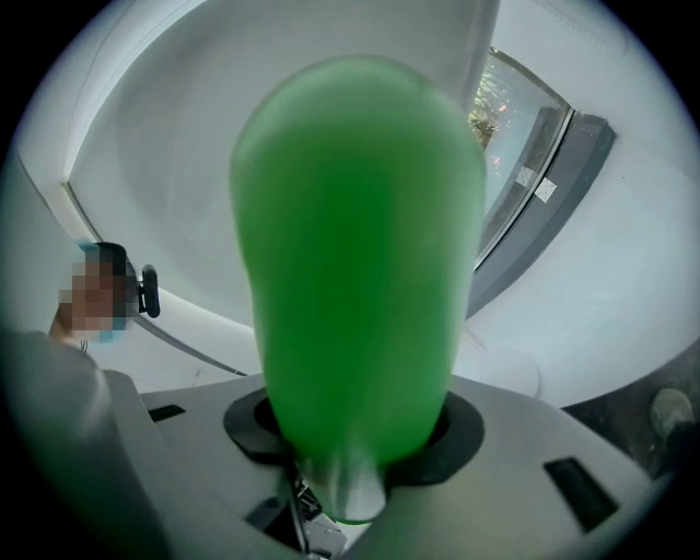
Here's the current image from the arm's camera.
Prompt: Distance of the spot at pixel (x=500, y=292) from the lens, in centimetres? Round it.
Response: That's 33 centimetres.

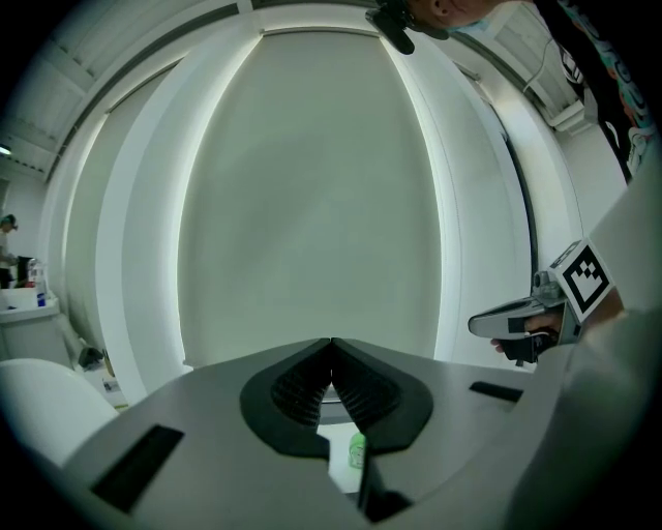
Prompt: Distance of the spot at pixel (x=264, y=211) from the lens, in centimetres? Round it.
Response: That's 37 centimetres.

